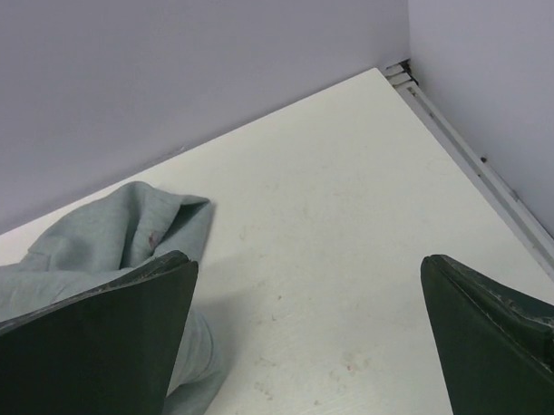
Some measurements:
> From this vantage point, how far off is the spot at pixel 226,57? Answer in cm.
65.3
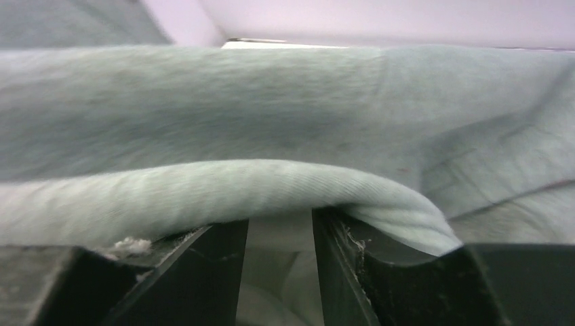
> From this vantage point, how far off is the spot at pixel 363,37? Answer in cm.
53.4
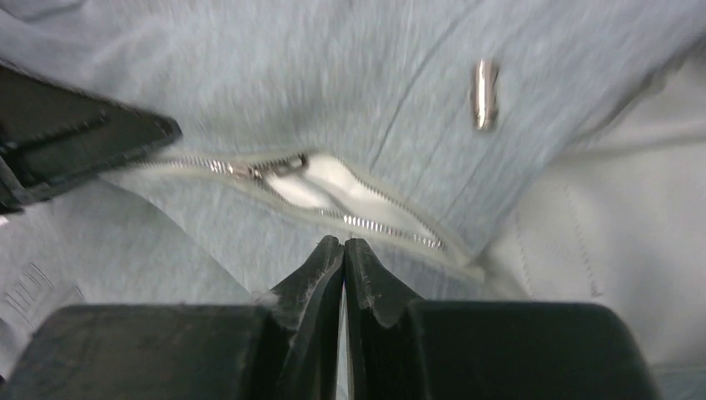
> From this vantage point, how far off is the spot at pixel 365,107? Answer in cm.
16.9
